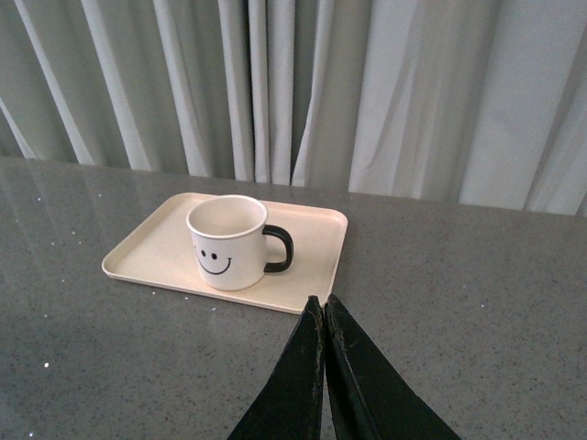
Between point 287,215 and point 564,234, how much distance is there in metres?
0.427

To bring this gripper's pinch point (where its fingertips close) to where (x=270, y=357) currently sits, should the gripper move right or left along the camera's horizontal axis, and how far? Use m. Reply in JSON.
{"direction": "left", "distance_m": 0.032}

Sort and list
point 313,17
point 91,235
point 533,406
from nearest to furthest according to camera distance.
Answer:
point 533,406 → point 313,17 → point 91,235

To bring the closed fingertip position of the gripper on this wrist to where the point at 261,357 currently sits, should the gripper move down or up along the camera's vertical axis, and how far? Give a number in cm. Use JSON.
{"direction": "down", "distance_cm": 11.3}

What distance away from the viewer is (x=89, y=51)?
671mm

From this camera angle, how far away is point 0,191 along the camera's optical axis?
698mm

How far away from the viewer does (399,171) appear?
0.611m

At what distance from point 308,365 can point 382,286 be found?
403mm

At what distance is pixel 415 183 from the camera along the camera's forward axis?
628mm

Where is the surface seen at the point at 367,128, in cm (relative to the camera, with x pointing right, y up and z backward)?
(11.6, 15.1, -57.6)

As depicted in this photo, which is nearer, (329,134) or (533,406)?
(533,406)

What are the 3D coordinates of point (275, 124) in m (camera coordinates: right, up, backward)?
(-0.031, 0.173, -0.631)

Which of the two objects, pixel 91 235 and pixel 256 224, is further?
pixel 91 235

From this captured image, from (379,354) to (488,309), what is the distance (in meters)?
0.411

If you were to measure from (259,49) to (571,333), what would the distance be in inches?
21.72

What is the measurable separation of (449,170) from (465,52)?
18.7cm

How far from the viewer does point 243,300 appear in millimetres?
423

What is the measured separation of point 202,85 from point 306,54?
0.673 feet

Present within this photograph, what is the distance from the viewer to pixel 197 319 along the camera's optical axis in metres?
0.413

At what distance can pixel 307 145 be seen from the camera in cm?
62.7

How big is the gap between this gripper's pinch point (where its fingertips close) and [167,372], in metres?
0.312

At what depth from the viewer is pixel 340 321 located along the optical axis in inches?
3.37

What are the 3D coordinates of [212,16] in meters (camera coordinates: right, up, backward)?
(-0.130, 0.334, -0.580)

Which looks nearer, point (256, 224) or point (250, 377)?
point (250, 377)

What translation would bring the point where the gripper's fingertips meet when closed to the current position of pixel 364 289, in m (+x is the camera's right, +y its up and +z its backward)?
(0.080, -0.058, -0.352)

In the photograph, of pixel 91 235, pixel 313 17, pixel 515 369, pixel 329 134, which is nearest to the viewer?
pixel 515 369

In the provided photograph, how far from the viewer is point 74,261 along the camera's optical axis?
1.667 feet
